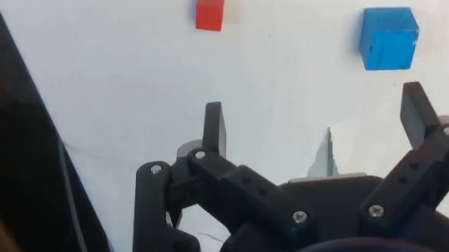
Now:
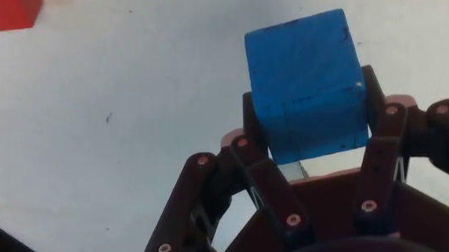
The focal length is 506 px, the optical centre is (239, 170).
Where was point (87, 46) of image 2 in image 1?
[231, 51]
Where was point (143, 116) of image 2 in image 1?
[241, 107]
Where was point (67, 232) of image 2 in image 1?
[133, 197]
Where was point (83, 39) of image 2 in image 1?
[232, 47]
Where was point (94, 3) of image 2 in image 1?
[251, 26]
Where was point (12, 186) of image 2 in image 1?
[117, 147]
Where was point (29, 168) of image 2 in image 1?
[139, 134]
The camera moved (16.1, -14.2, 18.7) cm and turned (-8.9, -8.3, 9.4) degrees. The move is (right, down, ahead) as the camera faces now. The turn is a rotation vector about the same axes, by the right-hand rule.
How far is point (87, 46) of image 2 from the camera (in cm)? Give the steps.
In image 1: (231, 51)
Lens distortion: small
With the camera's turn undone = (231, 51) rotated by (8.9, 8.3, -9.4) degrees = (279, -40)
Parallax in x = 279 - 87 = 192 px
Pixels from centre = 279 - 239 = 40 px
Depth = (focal length * move right - pixels from centre * move ahead) / parallax = (506 * 16.1 - 40 * 18.7) / 192 = (8146.6 - 748) / 192 = 7398.6 / 192 = 38.5 cm
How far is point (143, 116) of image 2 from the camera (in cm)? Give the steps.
In image 1: (241, 107)
Lens distortion: small
With the camera's turn undone = (241, 107) rotated by (8.9, 8.3, -9.4) degrees = (298, 18)
Parallax in x = 298 - 143 = 155 px
Pixels from centre = 298 - 239 = 59 px
Depth = (focal length * move right - pixels from centre * move ahead) / parallax = (506 * 16.1 - 59 * 18.7) / 155 = (8146.6 - 1103.3) / 155 = 7043.3 / 155 = 45.4 cm
